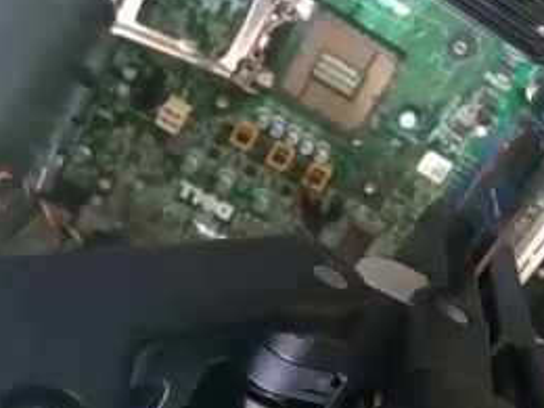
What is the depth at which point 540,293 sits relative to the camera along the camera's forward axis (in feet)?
1.27

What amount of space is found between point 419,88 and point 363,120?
0.094ft

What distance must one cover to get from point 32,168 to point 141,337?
1.066 feet

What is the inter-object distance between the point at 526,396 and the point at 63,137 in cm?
32.5

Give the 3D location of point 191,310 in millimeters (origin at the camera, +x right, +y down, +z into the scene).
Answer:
(-9, 12, 96)

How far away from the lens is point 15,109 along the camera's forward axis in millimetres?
325

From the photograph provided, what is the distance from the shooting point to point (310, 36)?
359 mm

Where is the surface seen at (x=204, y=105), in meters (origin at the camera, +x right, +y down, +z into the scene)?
(-0.028, -0.043, 0.382)

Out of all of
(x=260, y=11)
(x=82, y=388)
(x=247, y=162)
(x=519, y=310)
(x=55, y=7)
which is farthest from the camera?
(x=247, y=162)

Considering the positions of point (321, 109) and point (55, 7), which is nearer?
point (55, 7)

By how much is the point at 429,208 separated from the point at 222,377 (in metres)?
0.29

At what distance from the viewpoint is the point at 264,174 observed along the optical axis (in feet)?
1.28

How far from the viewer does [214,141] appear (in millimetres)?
387

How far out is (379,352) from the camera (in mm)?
113

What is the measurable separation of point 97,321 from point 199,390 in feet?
0.06

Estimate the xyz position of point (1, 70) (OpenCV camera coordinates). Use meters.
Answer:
(-0.083, -0.041, 0.285)

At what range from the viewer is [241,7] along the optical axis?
36.2 centimetres

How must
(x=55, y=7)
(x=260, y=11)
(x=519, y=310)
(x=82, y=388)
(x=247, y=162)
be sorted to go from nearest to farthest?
(x=82, y=388)
(x=519, y=310)
(x=55, y=7)
(x=260, y=11)
(x=247, y=162)

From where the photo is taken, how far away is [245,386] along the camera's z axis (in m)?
0.11

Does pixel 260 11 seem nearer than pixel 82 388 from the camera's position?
No

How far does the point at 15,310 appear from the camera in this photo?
8.5 cm

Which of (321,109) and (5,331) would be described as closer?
(5,331)

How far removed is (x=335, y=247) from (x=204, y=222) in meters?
0.06
